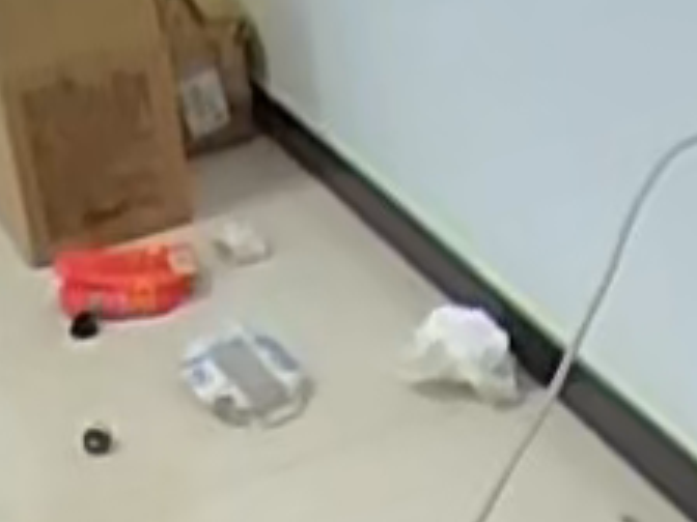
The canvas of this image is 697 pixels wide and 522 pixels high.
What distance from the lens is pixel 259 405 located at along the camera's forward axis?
1434mm

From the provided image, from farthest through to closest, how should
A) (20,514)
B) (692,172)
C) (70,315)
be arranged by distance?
(70,315) → (20,514) → (692,172)

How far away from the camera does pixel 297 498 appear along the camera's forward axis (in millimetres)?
1329

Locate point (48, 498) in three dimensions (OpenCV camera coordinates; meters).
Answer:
(-0.208, 0.165, 1.344)

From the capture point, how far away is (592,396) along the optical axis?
1.086 metres

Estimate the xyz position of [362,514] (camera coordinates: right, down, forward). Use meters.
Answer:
(0.009, 0.172, 1.299)

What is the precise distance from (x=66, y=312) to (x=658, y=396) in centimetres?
64.6

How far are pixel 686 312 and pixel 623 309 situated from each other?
0.038m

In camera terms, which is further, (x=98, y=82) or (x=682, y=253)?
(x=98, y=82)

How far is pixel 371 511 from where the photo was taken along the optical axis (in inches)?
51.19

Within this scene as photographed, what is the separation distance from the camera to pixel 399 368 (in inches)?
56.48

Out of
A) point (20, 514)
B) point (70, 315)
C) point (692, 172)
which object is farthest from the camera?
point (70, 315)

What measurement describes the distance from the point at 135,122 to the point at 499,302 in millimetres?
366

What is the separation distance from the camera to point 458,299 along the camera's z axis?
4.763 ft

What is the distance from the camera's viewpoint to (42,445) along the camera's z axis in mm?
1398

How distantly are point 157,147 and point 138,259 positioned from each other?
0.131 meters

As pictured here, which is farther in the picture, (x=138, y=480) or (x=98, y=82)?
(x=98, y=82)

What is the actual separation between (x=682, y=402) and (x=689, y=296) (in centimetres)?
6.4

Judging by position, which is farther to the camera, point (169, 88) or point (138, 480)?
point (169, 88)

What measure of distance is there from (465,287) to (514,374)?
10.0 centimetres

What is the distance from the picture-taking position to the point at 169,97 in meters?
1.704

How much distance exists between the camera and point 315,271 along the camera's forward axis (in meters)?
1.539

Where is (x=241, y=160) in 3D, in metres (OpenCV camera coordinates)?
(-0.097, -0.091, 1.762)
